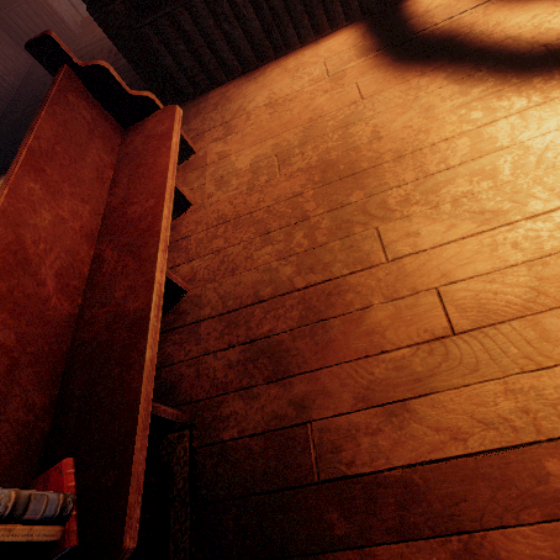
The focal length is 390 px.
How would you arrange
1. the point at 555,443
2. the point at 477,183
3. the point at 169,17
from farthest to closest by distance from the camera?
the point at 169,17 > the point at 477,183 > the point at 555,443

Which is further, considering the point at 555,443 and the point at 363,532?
the point at 363,532

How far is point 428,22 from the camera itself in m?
3.02

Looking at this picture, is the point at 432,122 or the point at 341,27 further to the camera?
the point at 341,27

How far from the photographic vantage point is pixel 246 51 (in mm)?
3641

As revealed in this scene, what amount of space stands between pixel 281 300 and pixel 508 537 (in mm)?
1439

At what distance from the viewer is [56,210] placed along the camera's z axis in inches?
90.6

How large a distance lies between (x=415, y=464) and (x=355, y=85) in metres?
2.69

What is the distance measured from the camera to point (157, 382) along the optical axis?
8.13 ft

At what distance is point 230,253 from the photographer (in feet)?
8.97

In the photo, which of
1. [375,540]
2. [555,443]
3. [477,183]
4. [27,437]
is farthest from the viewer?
[477,183]

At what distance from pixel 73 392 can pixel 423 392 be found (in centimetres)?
165

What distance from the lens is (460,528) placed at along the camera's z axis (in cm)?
156

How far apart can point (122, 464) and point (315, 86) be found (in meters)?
3.02

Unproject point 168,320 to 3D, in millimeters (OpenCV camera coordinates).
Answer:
(-731, 249, 2680)

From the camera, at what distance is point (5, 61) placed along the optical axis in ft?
22.0

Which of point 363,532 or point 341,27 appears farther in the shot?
point 341,27

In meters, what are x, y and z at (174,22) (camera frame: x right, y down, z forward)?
(-0.95, -2.34, 3.38)

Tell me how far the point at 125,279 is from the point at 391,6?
3339mm

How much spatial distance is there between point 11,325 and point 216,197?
5.37 ft

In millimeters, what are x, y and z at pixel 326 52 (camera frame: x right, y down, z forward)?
(434, -2114, 3436)

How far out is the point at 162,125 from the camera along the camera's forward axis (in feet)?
9.64

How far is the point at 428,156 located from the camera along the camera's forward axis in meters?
2.41
